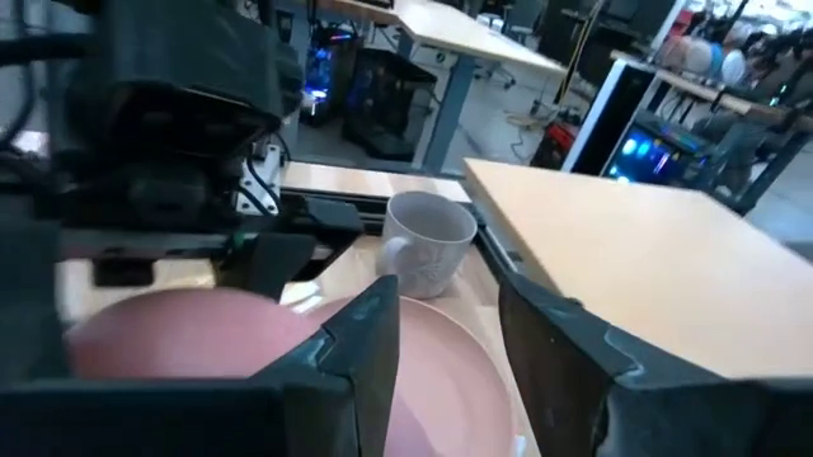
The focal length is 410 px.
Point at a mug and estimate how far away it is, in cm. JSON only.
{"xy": [426, 241], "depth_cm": 43.1}
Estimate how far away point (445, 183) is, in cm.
78.5
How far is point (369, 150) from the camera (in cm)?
263.0
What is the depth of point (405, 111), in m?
2.734
